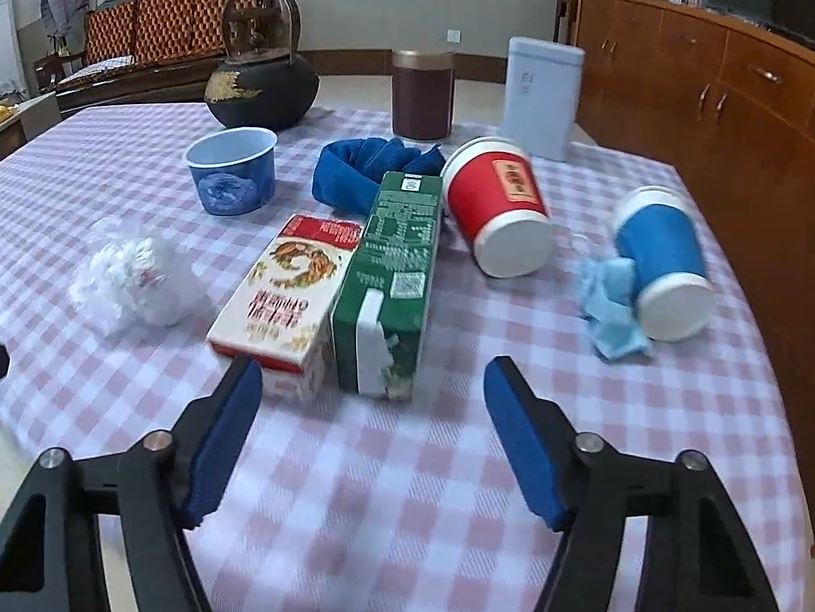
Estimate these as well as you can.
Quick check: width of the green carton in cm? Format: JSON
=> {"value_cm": 3.7}
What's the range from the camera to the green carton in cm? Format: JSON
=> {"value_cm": 15.6}
